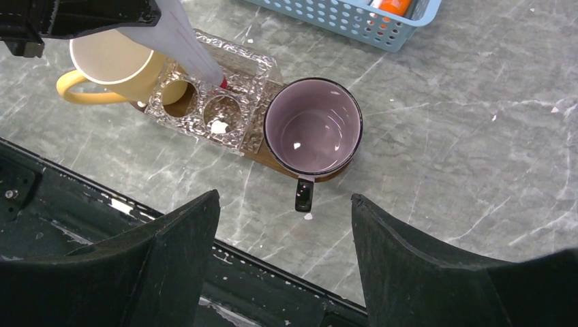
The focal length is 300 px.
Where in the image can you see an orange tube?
(394,5)

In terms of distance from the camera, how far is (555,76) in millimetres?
370

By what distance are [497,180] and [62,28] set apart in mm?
434

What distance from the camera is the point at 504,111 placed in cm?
36.9

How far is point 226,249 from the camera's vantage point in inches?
14.56

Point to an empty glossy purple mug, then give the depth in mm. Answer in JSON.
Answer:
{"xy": [313, 127], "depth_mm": 341}

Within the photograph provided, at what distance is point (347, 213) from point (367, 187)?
41 millimetres

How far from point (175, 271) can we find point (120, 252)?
2.8 centimetres

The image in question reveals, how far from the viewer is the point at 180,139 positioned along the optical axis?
1.271 ft

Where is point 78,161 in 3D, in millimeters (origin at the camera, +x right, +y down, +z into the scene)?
(-290, 0, 393)

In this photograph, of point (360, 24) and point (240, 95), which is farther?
point (360, 24)

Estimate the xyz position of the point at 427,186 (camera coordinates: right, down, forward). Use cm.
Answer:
(16.4, 3.0, 36.5)

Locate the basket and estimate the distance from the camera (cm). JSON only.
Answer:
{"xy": [354, 24], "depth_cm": 34.8}

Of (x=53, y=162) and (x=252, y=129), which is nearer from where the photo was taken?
(x=252, y=129)

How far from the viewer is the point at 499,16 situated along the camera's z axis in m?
0.381

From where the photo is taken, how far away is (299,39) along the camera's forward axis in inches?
15.43

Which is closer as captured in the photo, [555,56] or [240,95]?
[240,95]

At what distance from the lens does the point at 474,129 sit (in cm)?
36.8

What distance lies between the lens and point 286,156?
33.8cm

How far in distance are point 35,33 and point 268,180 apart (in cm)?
27.2
